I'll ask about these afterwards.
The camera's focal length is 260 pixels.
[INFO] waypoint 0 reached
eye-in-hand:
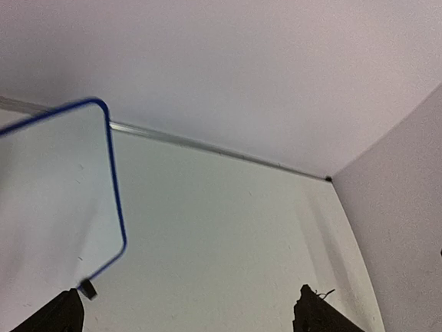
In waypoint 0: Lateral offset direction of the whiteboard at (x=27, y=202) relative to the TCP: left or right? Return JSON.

{"estimate": "left"}

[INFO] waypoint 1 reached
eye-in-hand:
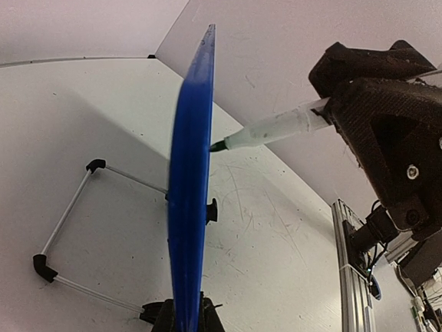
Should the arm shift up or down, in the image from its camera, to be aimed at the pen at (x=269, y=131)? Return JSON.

{"estimate": "up"}

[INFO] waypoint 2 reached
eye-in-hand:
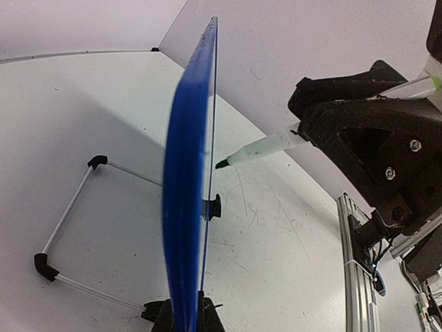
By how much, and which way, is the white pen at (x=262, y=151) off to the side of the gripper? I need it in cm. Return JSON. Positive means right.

{"right_cm": 3.3}

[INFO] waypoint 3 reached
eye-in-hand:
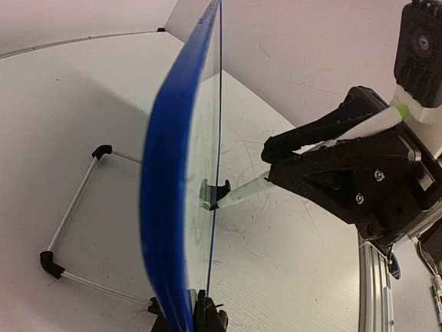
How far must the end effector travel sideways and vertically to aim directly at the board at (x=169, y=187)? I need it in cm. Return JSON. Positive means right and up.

{"right_cm": -0.3, "up_cm": 6.9}

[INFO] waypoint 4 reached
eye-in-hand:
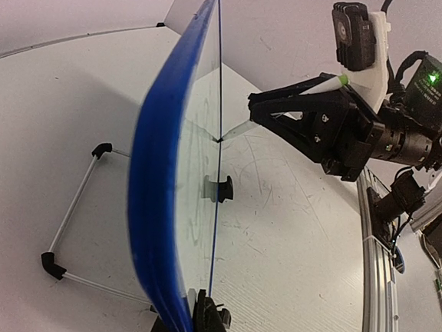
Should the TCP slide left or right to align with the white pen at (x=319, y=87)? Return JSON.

{"estimate": "right"}

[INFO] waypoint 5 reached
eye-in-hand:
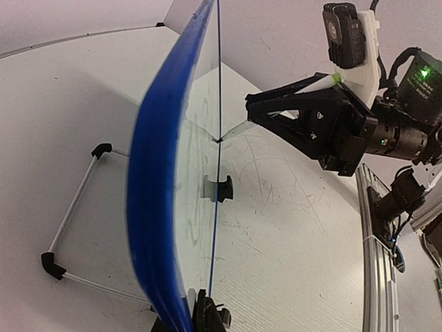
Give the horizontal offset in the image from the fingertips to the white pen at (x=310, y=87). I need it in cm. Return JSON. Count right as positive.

{"right_cm": 10.7}

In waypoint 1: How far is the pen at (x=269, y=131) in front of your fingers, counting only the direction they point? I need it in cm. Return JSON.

{"estimate_cm": 2.0}

